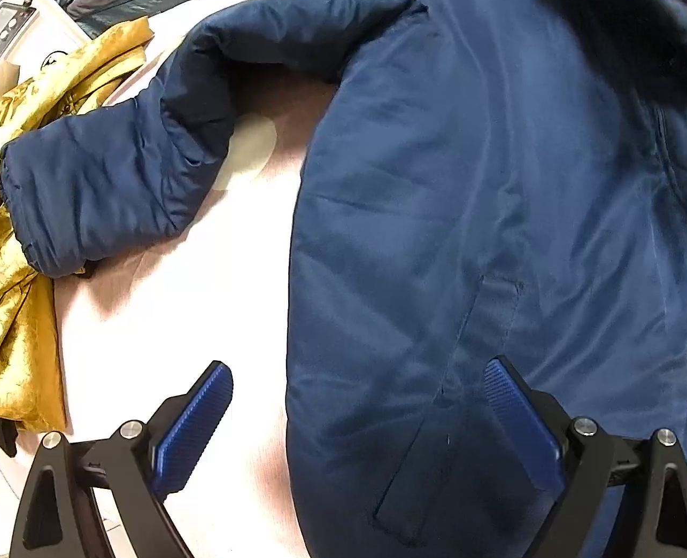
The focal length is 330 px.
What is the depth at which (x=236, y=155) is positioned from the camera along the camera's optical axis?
9.65 inches

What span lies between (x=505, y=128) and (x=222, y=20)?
179 millimetres

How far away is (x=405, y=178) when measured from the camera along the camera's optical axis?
168 mm

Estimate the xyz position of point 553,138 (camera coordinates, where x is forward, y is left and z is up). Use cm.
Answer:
(16.4, -13.3, 8.9)

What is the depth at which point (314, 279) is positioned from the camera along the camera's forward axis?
0.175m

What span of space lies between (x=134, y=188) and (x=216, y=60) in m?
0.114

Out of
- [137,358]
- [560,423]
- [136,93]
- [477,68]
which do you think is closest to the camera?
[560,423]

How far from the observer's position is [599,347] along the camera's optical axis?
0.144 meters

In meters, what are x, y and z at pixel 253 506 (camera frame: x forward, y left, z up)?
(0.193, 0.068, -0.166)

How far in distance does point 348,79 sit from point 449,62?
65mm

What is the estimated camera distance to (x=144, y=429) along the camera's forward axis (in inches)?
2.67

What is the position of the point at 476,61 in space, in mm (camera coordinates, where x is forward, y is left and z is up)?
(167, -85, 141)

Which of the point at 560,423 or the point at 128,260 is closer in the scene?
the point at 560,423

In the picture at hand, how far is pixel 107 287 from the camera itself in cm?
23.7

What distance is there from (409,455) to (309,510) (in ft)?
0.208

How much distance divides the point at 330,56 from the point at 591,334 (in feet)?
0.757

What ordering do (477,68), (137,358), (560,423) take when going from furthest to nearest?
(137,358) → (477,68) → (560,423)

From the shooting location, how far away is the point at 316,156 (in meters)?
0.176

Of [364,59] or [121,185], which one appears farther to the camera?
[121,185]

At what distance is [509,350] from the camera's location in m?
0.160

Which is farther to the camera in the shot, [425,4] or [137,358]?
[137,358]

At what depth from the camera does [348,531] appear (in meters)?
0.136

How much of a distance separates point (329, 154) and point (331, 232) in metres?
0.045
